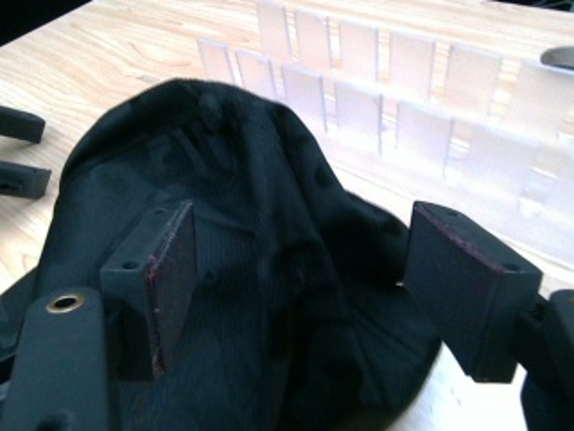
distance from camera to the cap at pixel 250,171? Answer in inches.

5in from the camera.

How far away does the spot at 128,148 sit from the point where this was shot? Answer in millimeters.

It's roughly 196mm from the lens.

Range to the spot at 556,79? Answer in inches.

The camera is 8in from the spot at 556,79.

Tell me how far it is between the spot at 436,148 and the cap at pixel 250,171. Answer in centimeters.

12cm or so.

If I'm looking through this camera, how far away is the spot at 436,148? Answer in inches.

It's about 8in away.

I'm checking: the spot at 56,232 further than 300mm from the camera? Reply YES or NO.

NO

